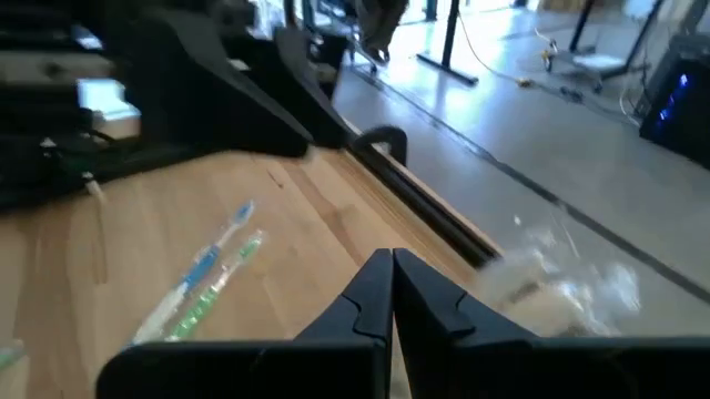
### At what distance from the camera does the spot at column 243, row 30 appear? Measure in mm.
189 millimeters.

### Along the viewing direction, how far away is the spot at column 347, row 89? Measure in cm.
267.4 centimeters.

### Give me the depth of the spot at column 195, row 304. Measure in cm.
31.2 centimeters.

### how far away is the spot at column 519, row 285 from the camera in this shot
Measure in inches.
5.9 inches.

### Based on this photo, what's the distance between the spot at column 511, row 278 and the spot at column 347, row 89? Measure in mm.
2665 millimeters.

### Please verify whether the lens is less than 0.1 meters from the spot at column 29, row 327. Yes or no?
No.

